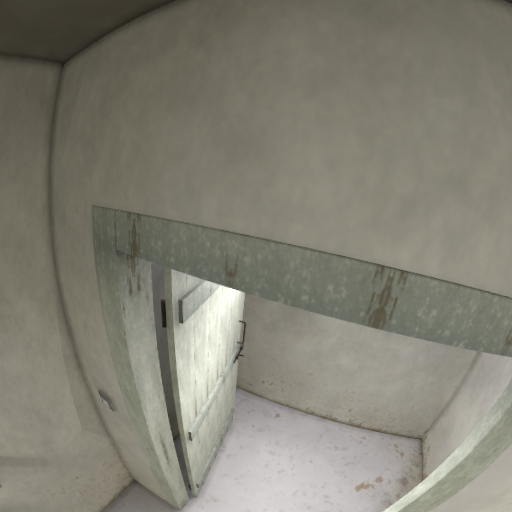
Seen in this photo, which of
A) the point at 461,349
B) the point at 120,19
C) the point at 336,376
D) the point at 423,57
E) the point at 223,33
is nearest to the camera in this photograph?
the point at 423,57

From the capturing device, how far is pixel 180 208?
0.451 metres

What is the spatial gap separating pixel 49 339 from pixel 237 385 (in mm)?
2212

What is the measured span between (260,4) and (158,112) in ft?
0.929

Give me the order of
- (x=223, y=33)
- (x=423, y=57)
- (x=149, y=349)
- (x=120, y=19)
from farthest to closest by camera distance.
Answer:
(x=149, y=349)
(x=120, y=19)
(x=223, y=33)
(x=423, y=57)

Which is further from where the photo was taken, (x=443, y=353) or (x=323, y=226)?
(x=443, y=353)

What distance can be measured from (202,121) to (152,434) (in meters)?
1.088

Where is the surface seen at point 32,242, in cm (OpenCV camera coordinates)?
(-78.7, -4.8, 66.4)

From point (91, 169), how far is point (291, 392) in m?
2.499

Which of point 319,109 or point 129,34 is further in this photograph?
point 129,34

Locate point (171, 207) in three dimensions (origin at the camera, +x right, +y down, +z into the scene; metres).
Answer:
(-0.159, -0.091, 0.460)

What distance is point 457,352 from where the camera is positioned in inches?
61.12

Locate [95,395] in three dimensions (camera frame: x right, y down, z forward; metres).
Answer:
(-0.785, 0.682, 0.957)

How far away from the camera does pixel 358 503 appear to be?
126.8 cm

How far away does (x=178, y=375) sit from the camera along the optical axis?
0.863 metres

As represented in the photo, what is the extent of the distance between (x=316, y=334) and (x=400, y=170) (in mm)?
1948

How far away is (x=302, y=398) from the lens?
7.463 ft

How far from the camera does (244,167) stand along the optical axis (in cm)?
38.2

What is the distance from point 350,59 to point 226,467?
8.153 feet

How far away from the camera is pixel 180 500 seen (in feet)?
3.720

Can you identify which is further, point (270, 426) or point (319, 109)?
point (270, 426)

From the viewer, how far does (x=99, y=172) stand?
21.13 inches

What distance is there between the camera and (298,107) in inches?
12.79
